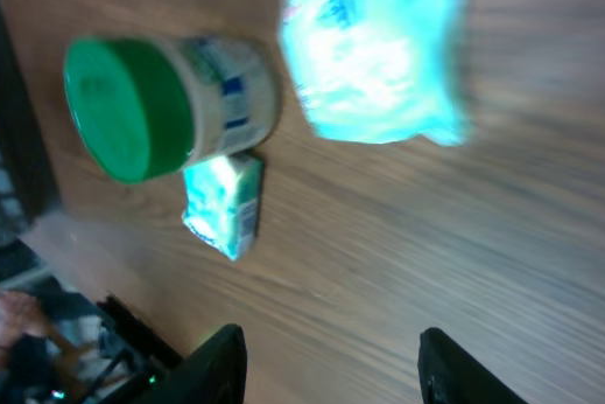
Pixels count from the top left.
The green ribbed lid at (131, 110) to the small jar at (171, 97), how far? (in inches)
0.7 inches or so.
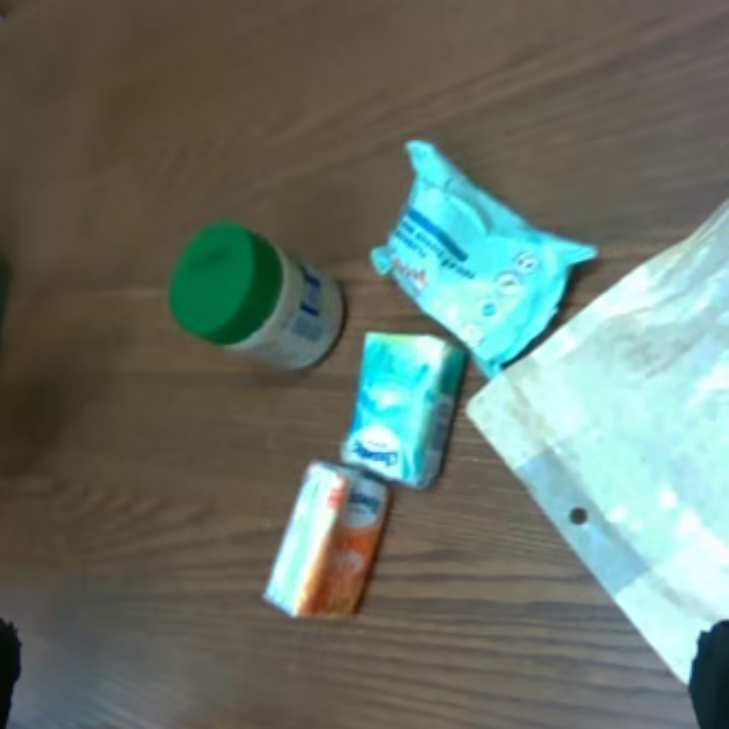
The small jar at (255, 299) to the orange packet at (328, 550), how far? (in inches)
5.3 inches or so.
